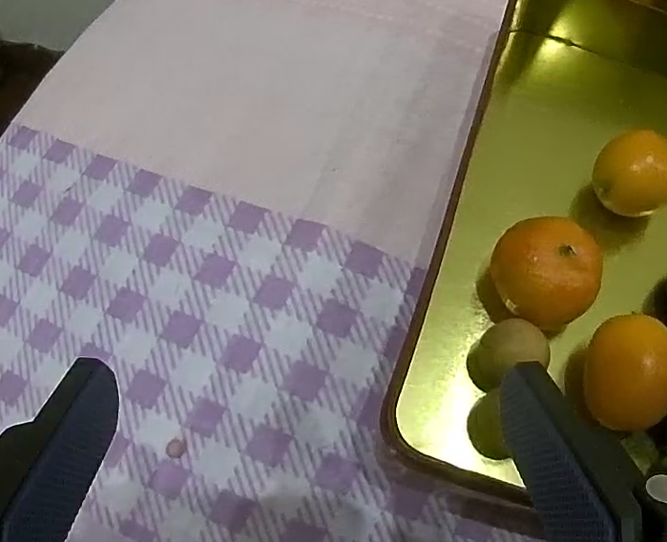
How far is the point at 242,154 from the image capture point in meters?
0.248

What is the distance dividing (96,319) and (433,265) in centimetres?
13.1

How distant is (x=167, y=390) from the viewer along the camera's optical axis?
0.204 metres

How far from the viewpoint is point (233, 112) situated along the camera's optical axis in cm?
26.0

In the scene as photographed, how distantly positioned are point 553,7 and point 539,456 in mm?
244

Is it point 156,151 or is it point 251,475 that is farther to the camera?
point 156,151

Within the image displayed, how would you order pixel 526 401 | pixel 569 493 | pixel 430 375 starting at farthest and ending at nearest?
1. pixel 430 375
2. pixel 526 401
3. pixel 569 493

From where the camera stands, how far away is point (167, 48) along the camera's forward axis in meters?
0.281

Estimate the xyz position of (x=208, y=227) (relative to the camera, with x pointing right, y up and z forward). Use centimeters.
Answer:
(-5.0, 1.7, 23.2)

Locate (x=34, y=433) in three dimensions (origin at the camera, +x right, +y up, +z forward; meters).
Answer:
(-0.047, -0.027, 0.084)

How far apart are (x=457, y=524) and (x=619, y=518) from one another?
0.123 metres

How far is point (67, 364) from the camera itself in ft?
0.684

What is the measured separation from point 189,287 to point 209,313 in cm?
1.4

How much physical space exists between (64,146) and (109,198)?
0.043 metres

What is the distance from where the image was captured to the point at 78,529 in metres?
0.181

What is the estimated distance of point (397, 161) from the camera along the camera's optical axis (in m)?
0.244

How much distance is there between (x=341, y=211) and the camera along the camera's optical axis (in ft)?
0.766

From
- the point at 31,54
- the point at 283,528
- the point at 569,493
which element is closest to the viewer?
the point at 569,493

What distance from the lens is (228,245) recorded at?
229 mm

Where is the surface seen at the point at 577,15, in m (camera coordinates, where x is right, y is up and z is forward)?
(0.126, 0.126, 0.260)

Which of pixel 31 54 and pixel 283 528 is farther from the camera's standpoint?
pixel 31 54

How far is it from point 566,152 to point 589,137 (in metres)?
0.016

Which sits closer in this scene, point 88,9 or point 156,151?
point 156,151
